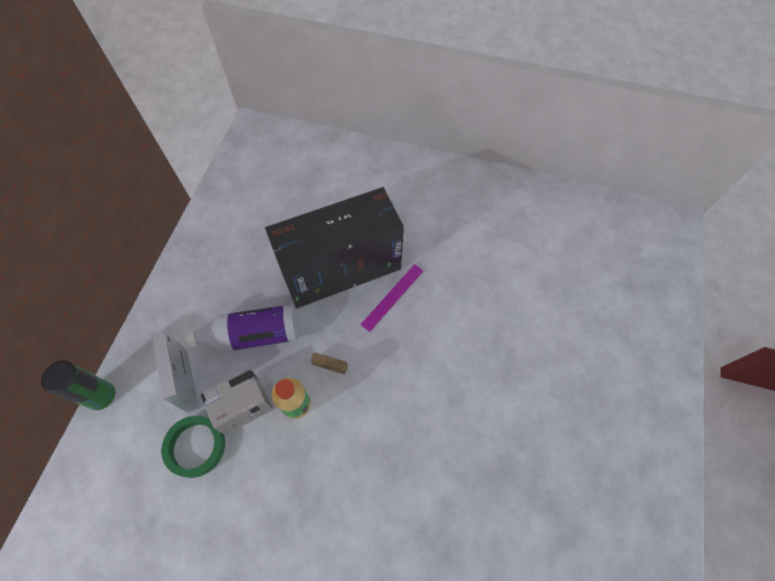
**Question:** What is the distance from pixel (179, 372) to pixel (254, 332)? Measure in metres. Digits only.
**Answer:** 0.140

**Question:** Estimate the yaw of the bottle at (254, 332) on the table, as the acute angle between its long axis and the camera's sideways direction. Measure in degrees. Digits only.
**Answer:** 10

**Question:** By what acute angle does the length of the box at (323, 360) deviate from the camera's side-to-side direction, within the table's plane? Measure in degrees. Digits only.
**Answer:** 17

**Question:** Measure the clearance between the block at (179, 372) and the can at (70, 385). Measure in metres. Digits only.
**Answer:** 0.113

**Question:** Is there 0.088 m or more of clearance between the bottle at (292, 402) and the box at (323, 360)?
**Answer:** no

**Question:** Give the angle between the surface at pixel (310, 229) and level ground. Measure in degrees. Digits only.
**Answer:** 0

